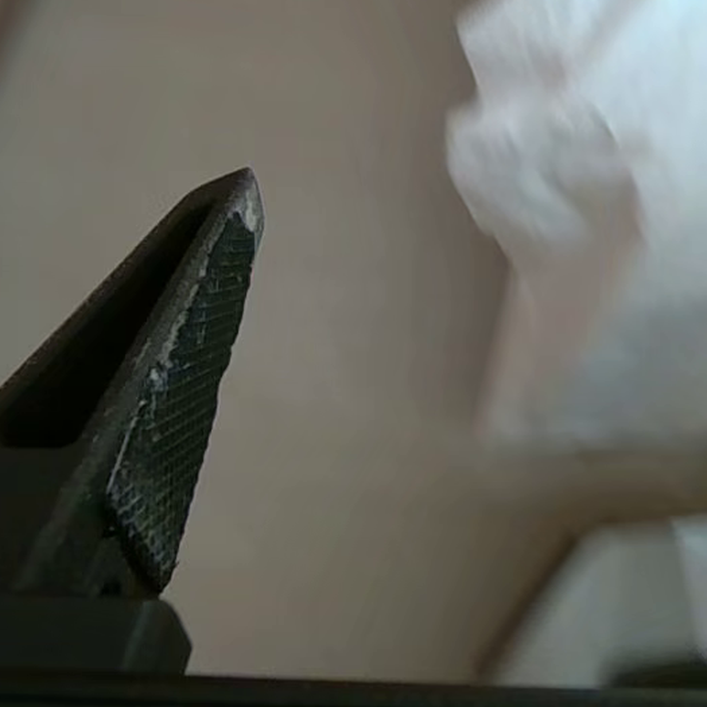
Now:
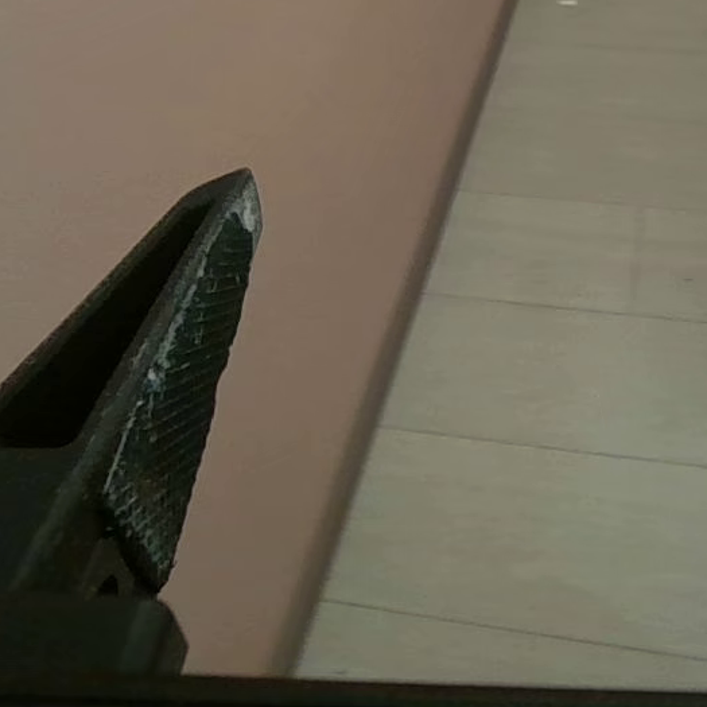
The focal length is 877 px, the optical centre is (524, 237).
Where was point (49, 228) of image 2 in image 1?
out of view
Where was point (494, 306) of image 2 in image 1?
[50, 162]
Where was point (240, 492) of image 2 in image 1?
out of view
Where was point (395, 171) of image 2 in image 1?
out of view
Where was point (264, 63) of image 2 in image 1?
out of view
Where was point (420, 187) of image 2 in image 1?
out of view
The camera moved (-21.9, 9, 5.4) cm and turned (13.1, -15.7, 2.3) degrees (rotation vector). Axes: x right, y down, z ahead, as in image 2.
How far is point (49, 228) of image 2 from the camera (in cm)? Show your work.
Same point in image 1: out of view, so can't triangulate
Depth by eye: about 40.4 cm
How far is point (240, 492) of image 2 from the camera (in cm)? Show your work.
Same point in image 1: out of view, so can't triangulate
Depth by eye: about 63.1 cm
